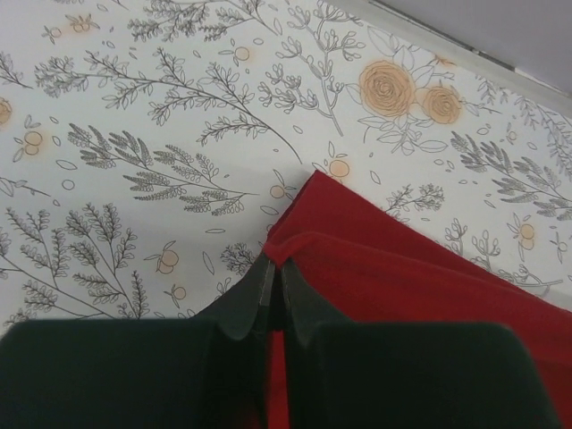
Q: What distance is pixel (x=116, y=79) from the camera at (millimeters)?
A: About 204 millimeters.
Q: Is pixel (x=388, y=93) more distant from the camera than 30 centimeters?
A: no
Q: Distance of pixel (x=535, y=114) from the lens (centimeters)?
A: Its depth is about 24.7 centimeters.
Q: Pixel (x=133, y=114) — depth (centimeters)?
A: That's 20.3 centimeters.
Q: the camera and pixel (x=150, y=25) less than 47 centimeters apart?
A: yes
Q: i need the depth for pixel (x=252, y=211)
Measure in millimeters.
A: 208 millimeters or so.
